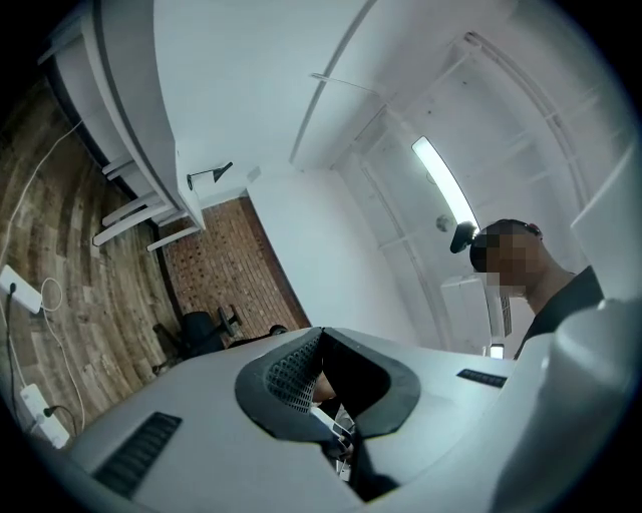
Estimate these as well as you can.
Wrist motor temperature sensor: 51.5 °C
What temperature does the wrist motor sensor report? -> The wrist motor sensor reports a temperature of 51.5 °C.
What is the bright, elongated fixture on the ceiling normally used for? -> Lighting the room.
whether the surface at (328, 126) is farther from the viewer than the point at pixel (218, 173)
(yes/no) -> yes
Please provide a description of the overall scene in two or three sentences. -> The wide-angle, tilted view shows an indoor room with white walls, a wood-patterned floor and a brick-patterned area. A person with a pixelated face and dark clothing is at the right, beneath a bright elongated ceiling light. A large, smooth white surface with dark openings fills the foreground, while white power strips and cables lie at the left.
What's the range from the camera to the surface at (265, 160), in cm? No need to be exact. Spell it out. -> one hundred sixty-three centimetres
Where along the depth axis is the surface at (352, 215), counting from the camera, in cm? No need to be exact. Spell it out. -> two hundred twenty-four centimetres
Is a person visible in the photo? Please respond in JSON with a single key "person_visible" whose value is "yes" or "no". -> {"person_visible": "yes"}
